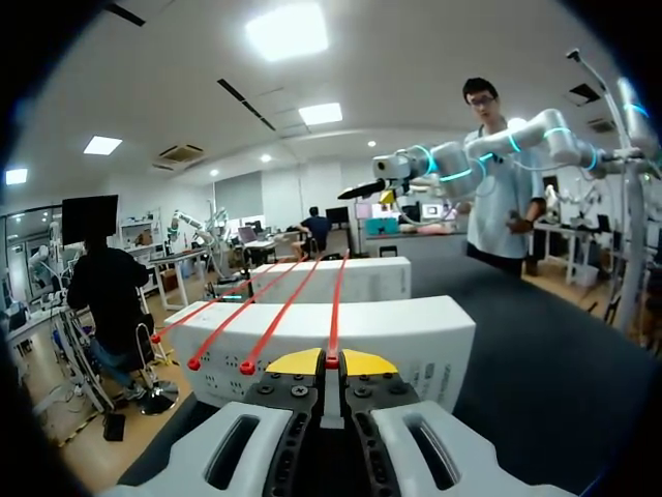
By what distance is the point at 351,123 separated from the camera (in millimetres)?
3359

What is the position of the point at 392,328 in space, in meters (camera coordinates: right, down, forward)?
(0.039, 0.050, 0.142)

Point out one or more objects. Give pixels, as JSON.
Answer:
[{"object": "red tape", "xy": [336, 300]}]

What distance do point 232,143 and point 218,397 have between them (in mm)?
4241

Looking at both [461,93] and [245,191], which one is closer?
[461,93]

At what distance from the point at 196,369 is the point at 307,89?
116.82 inches

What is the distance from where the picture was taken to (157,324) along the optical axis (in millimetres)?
1969

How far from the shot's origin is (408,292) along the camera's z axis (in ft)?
1.148

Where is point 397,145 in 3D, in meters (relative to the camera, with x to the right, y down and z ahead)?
(1.373, -2.465, 4.314)

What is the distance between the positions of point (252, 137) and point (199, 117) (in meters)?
1.268

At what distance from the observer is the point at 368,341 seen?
0.138 meters

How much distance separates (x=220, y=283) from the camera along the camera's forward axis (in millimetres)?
2506

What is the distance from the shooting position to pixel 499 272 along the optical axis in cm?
55.1

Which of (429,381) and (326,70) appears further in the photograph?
(326,70)

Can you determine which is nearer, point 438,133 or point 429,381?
point 429,381

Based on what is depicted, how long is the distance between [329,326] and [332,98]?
3.194 meters

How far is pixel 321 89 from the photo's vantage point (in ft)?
7.139

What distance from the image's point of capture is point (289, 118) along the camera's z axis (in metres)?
2.889
